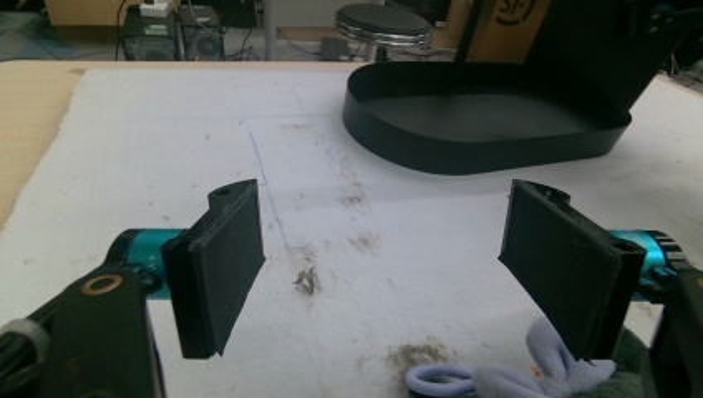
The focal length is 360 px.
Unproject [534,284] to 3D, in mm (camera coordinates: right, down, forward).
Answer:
(49, 23, 95)

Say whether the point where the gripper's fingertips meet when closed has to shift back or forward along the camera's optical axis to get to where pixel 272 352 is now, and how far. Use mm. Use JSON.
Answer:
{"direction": "forward", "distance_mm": 42}

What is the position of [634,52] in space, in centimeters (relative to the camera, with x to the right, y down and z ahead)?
(27.1, -14.1, 34.3)

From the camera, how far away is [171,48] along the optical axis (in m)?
1.264

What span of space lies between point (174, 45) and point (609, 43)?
4.387ft

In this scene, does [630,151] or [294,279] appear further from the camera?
[630,151]

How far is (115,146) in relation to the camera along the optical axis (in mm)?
252

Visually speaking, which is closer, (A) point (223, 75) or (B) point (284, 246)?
(B) point (284, 246)

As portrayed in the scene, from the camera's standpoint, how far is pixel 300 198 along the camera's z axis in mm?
236

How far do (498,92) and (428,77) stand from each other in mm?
98

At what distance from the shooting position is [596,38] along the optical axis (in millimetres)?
370

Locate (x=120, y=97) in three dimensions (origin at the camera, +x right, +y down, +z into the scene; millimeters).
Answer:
(-199, -88, 307)

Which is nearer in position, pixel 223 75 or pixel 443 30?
pixel 223 75

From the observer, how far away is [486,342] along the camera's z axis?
0.567 feet

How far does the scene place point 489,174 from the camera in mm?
288

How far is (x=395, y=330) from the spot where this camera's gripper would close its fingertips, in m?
0.081

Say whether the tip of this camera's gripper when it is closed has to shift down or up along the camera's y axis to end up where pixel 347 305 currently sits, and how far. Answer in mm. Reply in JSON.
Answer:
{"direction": "down", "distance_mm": 46}

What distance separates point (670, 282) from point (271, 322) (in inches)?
5.68

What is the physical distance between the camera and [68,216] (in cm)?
19.9

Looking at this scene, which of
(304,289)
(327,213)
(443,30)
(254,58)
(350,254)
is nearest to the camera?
(304,289)

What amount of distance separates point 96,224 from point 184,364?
0.103m

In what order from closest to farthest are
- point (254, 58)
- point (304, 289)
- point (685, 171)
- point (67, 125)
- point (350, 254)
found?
point (304, 289) < point (350, 254) < point (67, 125) < point (685, 171) < point (254, 58)

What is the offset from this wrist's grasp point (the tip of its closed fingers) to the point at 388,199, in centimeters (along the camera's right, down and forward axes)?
(1.6, -0.7, 13.3)

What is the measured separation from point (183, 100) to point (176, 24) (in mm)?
1328

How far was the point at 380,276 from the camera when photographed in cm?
19.6

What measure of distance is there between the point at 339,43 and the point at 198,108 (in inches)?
83.86

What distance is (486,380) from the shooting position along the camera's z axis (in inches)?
5.00
